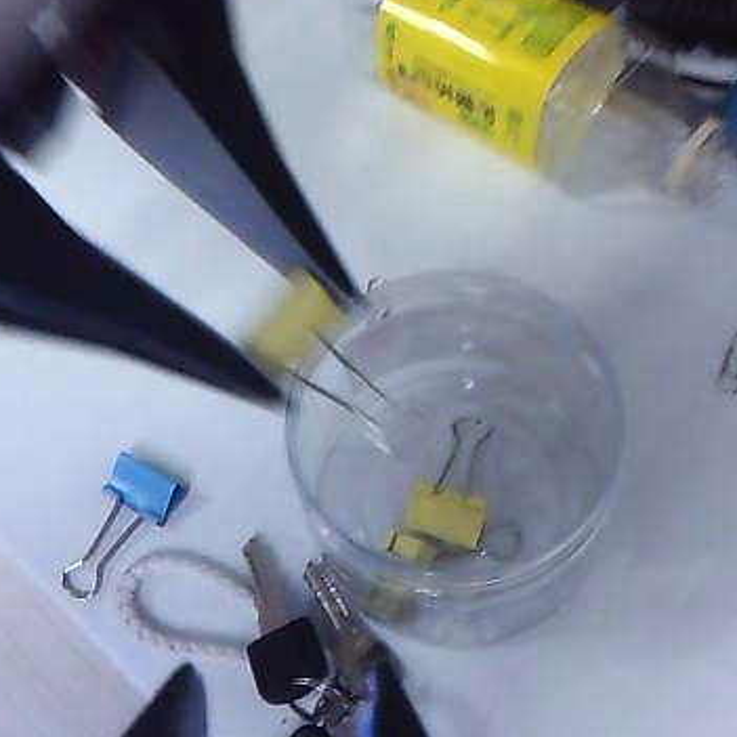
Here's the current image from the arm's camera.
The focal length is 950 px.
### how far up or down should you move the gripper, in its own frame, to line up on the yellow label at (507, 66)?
Down: 3.2 centimeters

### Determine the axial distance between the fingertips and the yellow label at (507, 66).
29.7 centimeters

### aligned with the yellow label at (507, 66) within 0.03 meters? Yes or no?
No

